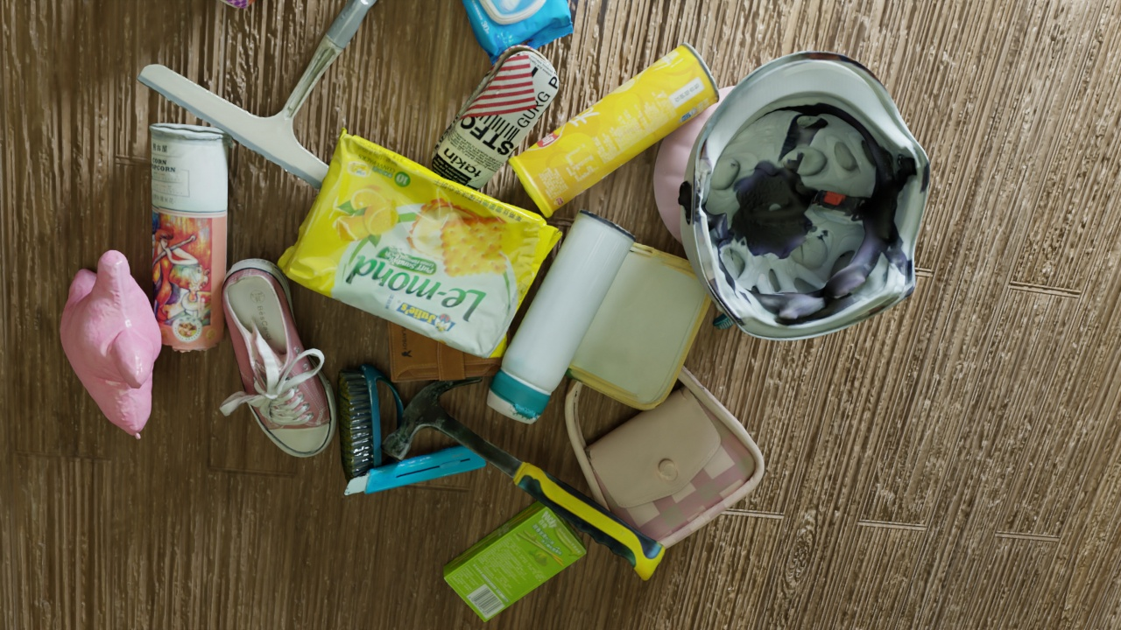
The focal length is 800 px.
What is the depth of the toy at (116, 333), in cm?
77.9
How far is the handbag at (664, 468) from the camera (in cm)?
92.6
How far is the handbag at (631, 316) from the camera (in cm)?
87.2
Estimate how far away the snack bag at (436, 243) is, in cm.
80.0
